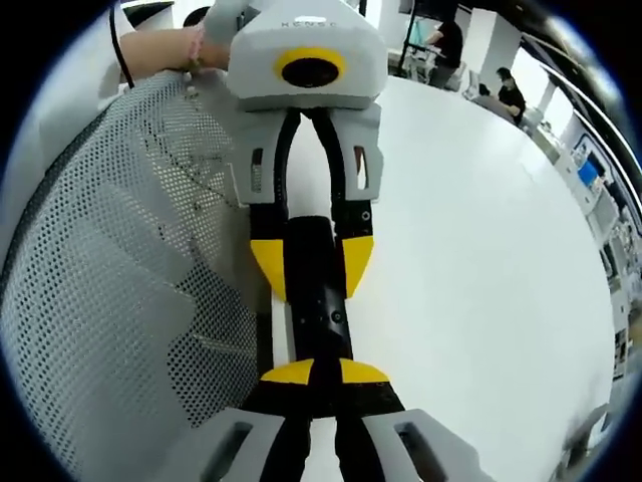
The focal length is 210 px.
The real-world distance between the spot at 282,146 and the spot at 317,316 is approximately 10.6 cm.
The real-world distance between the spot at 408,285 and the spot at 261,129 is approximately 15.7 cm.
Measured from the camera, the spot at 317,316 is 13.1 cm away.
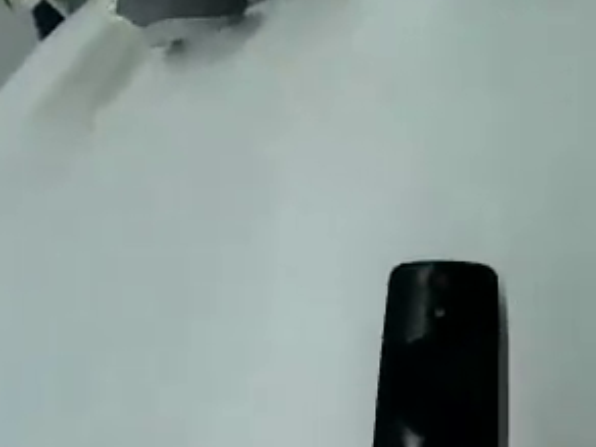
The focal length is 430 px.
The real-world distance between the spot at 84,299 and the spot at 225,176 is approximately 9.7 cm.
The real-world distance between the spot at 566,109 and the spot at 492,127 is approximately 4.4 cm.
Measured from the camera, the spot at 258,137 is 23.4 cm away.
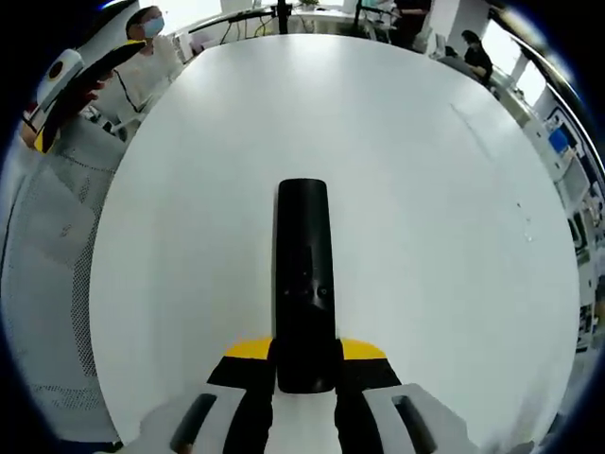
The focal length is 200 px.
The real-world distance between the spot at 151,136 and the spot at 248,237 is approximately 23.8 cm.
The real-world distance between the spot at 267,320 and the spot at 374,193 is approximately 13.4 cm.
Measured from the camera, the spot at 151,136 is 19.6 cm away.
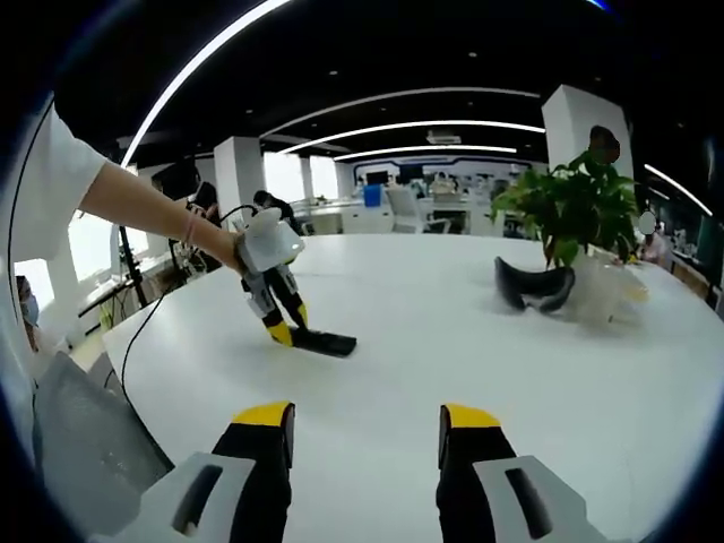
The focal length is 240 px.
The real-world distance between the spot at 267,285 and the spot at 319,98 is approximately 357.7 cm.
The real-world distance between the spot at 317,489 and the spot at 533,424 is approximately 22.4 cm.
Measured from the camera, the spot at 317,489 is 15.3 cm away.
